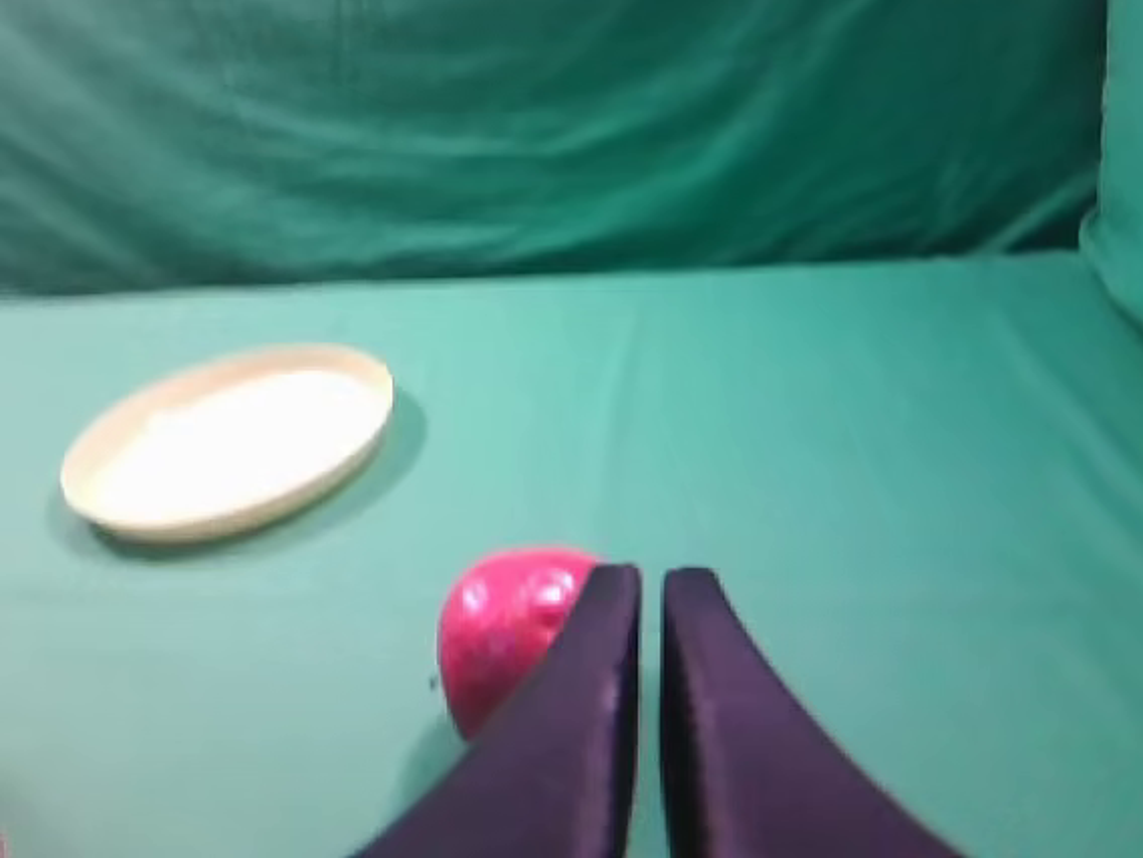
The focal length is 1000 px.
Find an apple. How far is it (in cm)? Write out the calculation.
Position in the image: (506, 635)
Edge pixels: (443, 689), (555, 549)
Span in the image = √((555 − 443)² + (689 − 549)²) = 179 px
Physical span ≈ 6.4 cm
Distance from the camera = focal length × physical span ÷ span in the image = 1000 × 6.4 ÷ 179 = 35.8 cm
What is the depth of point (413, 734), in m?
0.411
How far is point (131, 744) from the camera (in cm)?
42.6
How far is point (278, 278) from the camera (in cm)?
86.6
